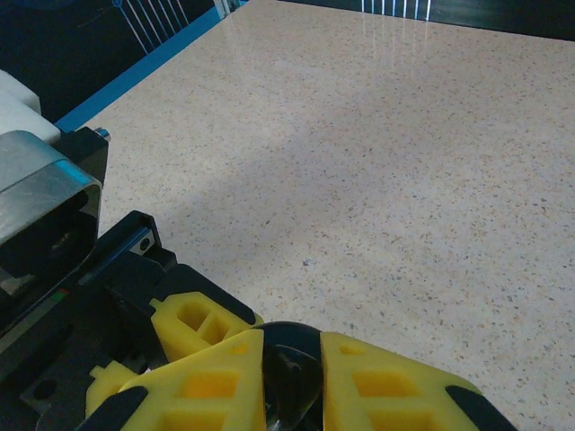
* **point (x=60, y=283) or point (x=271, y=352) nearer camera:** point (x=271, y=352)
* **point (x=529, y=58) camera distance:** 42 cm
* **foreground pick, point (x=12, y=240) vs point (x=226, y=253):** point (x=12, y=240)
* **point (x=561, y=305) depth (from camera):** 26 cm
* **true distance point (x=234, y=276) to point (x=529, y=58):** 44 cm
